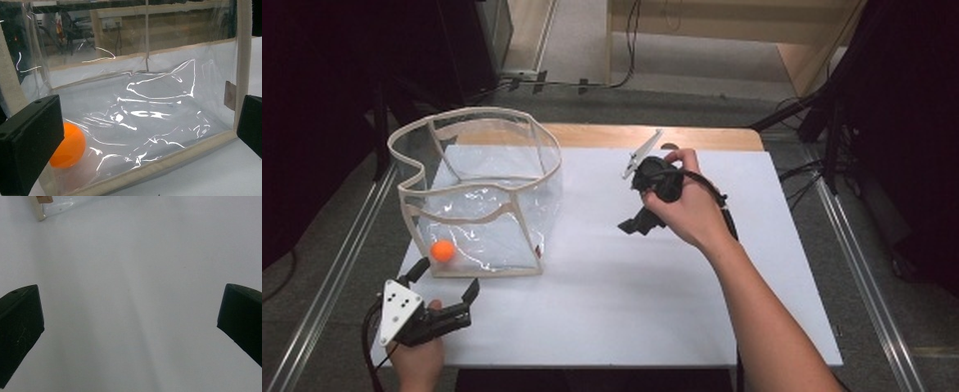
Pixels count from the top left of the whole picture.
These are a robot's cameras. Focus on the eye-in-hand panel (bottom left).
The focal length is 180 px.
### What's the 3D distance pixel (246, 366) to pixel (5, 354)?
The segment joining pixel (246, 366) and pixel (5, 354) has a length of 10.1 inches.

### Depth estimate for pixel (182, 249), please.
The depth of pixel (182, 249) is 9.7 inches.

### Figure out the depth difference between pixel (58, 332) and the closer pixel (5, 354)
The offset in depth of pixel (58, 332) relative to pixel (5, 354) is 6.2 inches.

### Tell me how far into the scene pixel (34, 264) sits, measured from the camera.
Pixel (34, 264) lies at roughly 8.9 inches from the camera.

